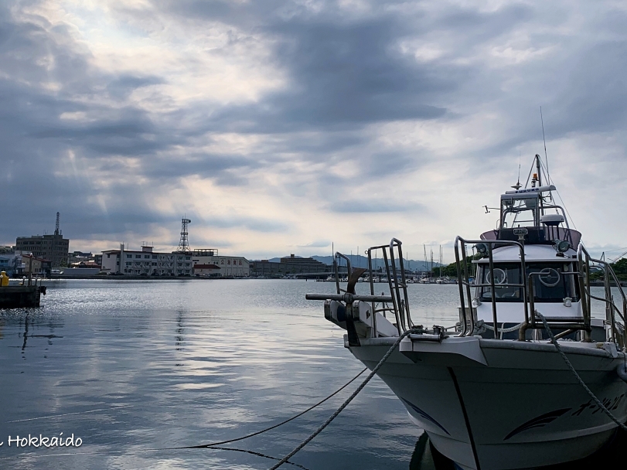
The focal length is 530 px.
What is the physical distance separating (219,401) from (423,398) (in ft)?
23.2

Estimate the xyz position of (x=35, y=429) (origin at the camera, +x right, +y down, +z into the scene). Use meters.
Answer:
(-5.85, 4.10, 10.87)

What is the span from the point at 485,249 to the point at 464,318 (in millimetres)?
4206

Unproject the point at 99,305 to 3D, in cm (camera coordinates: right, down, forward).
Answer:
(-2265, 750, 5495)

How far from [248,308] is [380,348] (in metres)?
49.8

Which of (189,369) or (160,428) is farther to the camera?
(189,369)

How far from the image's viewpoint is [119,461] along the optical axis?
928 centimetres

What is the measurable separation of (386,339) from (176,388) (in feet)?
30.9

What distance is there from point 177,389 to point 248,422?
383 cm

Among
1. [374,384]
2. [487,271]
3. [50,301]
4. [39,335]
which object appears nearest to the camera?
[487,271]

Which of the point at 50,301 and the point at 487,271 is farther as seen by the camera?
the point at 50,301

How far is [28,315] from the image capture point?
1631 inches

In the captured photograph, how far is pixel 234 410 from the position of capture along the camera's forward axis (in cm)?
1321

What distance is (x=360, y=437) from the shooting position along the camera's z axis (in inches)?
456

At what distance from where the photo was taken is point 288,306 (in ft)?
200

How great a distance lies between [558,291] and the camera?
1164cm

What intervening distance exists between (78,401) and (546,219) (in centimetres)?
1271

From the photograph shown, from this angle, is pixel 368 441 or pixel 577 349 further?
pixel 368 441

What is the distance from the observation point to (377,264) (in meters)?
9.20

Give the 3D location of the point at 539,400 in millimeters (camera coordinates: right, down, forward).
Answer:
(3314, 2447, 8090)

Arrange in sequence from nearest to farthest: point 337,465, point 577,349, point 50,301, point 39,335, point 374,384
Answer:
point 577,349
point 337,465
point 374,384
point 39,335
point 50,301

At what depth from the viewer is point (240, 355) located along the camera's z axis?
22139 mm

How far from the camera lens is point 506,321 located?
35.1ft
